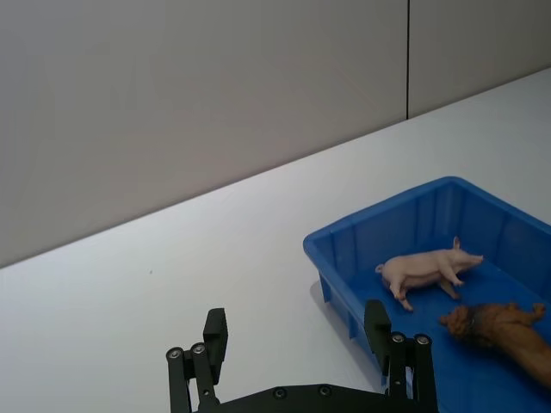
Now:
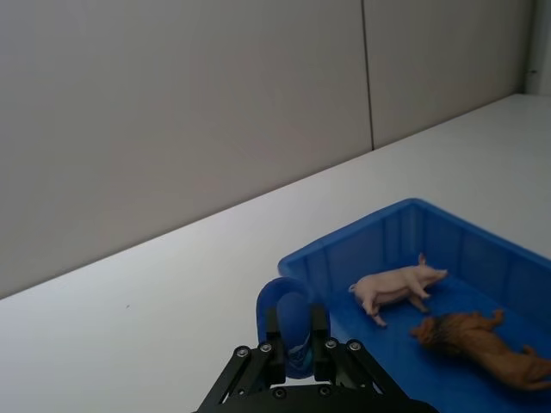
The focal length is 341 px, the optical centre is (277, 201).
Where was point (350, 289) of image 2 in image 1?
[377, 270]
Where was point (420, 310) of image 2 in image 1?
[451, 296]
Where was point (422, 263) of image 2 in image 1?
[456, 247]
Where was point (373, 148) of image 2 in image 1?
[407, 117]
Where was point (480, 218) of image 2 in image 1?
[522, 200]
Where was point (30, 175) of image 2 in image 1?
[55, 137]
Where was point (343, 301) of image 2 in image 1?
[369, 281]
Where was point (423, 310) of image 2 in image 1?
[453, 296]
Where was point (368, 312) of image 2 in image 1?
[396, 296]
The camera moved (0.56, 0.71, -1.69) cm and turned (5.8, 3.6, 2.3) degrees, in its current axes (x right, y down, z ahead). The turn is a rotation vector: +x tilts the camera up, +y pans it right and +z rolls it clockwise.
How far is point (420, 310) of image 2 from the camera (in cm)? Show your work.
In image 1: (451, 296)
Lens distortion: small
With the camera's turn undone = (451, 296) rotated by (-5.8, -3.6, -2.3) degrees = (434, 324)
Shift in x = 434 - 420 = 14 px
Pixels from centre = 434 - 277 = 157 px
Depth = (focal length * move right - pixels from centre * move ahead) / shift = (341 * 0.56 - 157 * (-1.69)) / 14 = (190.96 - (-265.33)) / 14 = 456.29 / 14 = 32.6 cm
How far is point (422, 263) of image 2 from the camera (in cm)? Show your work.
In image 1: (456, 247)
Lens distortion: small
With the camera's turn undone = (456, 247) rotated by (-5.8, -3.6, -2.3) degrees = (435, 274)
Shift in x = 435 - 422 = 13 px
Pixels from centre = 435 - 277 = 158 px
Depth = (focal length * move right - pixels from centre * move ahead) / shift = (341 * 0.56 - 158 * (-1.69)) / 13 = (190.96 - (-267.02)) / 13 = 457.98 / 13 = 35.2 cm
